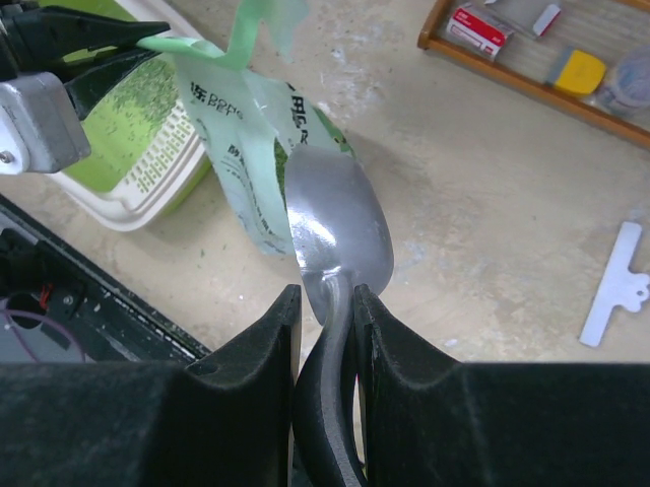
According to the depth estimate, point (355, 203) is 7 in from the camera.
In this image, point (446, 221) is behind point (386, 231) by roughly 13 in.
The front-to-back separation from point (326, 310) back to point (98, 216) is 15 in.
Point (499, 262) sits 19 in from the camera.
